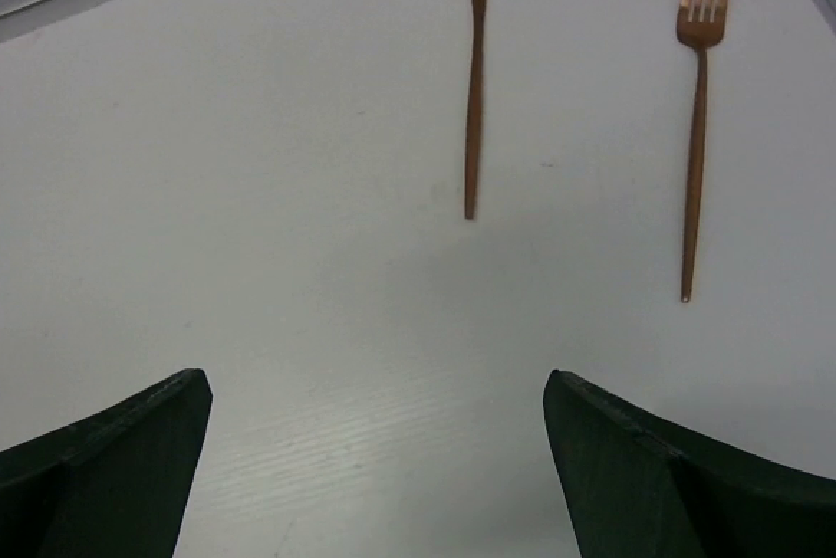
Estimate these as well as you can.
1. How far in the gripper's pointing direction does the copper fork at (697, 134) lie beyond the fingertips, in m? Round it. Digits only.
0.20
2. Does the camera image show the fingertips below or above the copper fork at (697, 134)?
below
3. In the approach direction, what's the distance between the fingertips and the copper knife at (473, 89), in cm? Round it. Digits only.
24
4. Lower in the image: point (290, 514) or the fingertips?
point (290, 514)
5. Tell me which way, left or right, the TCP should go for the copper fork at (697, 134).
right
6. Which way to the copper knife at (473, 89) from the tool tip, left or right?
right
